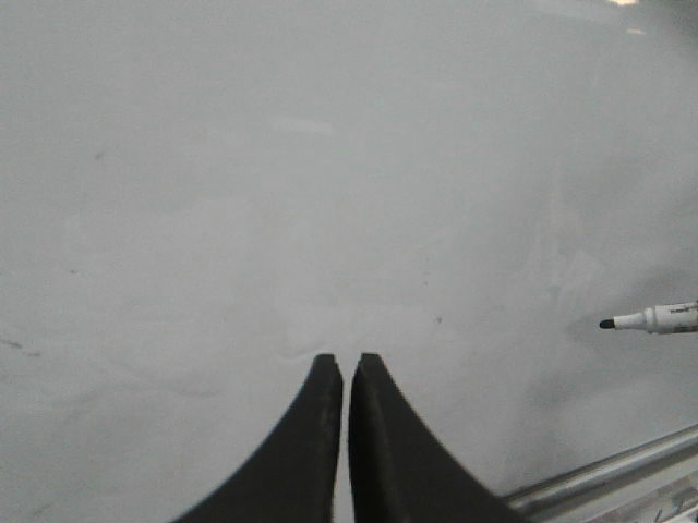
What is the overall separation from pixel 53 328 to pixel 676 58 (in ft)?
0.934

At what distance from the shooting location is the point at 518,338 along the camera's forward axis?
253mm

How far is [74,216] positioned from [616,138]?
0.229 meters

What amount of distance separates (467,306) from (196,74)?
0.143 meters

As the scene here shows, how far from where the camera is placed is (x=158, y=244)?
0.163 meters

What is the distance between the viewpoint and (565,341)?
0.273 m

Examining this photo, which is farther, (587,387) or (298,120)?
(587,387)

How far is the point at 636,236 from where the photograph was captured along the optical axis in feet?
0.909

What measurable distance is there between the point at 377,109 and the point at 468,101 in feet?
0.132

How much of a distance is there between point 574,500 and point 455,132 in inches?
10.80

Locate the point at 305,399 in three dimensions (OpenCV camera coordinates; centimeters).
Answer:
(-0.7, 2.7, 9.1)

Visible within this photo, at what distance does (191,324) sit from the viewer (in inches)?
6.94

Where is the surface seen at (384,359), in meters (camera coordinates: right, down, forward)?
(0.014, 0.048, 0.216)

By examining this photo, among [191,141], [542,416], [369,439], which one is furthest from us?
[542,416]

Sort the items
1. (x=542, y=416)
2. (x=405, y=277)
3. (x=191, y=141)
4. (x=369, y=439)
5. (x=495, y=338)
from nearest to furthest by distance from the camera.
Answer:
(x=369, y=439) < (x=191, y=141) < (x=405, y=277) < (x=495, y=338) < (x=542, y=416)

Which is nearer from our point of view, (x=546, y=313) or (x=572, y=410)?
(x=546, y=313)

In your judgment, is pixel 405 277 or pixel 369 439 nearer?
pixel 369 439

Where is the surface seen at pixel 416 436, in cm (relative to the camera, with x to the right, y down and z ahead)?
(1.0, 3.0, 8.1)

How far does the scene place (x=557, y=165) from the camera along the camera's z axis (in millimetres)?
237

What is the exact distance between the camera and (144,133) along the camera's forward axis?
152 millimetres

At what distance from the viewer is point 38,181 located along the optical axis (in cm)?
14.4

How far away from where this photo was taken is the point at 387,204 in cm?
19.9
